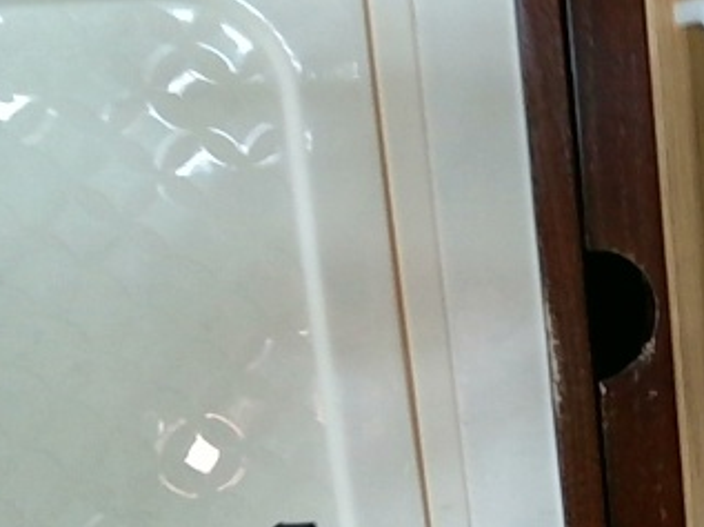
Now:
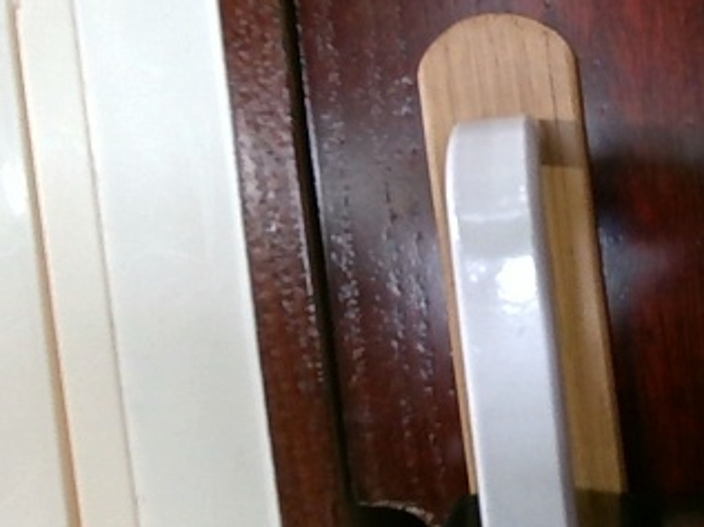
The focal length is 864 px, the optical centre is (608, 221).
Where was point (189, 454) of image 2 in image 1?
[473, 219]
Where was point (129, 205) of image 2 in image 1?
[436, 42]
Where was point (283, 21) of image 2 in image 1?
out of view
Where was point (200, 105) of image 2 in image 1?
out of view
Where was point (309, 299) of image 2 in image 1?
[564, 111]
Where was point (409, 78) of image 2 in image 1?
out of view
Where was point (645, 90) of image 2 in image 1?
out of view
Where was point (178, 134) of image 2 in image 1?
out of view
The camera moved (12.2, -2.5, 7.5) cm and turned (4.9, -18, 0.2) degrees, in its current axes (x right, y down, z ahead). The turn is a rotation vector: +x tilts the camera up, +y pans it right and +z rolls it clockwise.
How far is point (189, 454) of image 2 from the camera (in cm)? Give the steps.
In image 1: (473, 219)
Lens distortion: small
Without the rotation = (473, 219) rotated by (-4.9, 18, -0.2) degrees = (747, 294)
Parallax in x = 747 - 189 = 558 px
Pixels from centre = 747 - 608 = 139 px
Depth = (focal length · move right - pixels from centre · move ahead) / parallax = (864 · 12.2 - 139 · 7.5) / 558 = (10540.8 - 1042.5) / 558 = 9498.3 / 558 = 17.0 cm
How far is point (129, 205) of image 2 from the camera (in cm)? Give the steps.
In image 1: (436, 42)
Lens distortion: small
Without the rotation = (436, 42) rotated by (-4.9, 18, -0.2) degrees = (710, 120)
Parallax in x = 710 - 129 = 581 px
Pixels from centre = 710 - 608 = 102 px
Depth = (focal length · move right - pixels from centre · move ahead) / parallax = (864 · 12.2 - 102 · 7.5) / 581 = (10540.8 - 765) / 581 = 9775.8 / 581 = 16.8 cm
